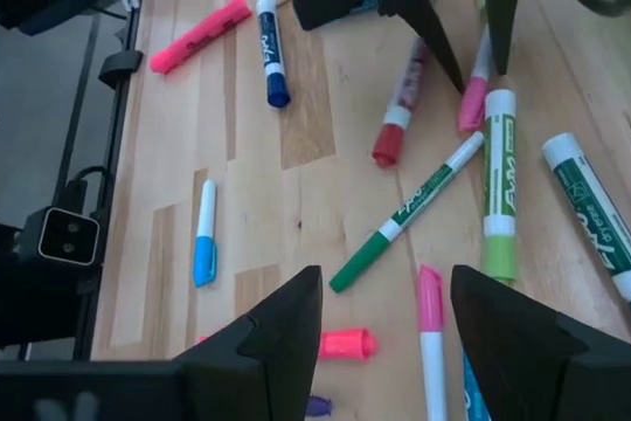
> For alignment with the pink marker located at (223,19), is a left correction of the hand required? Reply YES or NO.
YES
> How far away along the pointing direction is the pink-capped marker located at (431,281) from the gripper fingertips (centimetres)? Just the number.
9.3
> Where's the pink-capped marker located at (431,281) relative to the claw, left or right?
right
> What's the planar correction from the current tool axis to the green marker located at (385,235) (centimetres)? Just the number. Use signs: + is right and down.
(1.0, 3.9)
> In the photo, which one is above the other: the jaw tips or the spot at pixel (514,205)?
the spot at pixel (514,205)
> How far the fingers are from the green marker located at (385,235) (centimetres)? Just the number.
12.6
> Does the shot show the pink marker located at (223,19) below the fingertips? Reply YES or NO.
NO
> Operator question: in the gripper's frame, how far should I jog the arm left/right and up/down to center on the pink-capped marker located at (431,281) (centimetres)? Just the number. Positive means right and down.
(3.5, 5.6)
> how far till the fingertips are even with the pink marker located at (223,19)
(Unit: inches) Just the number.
12.4
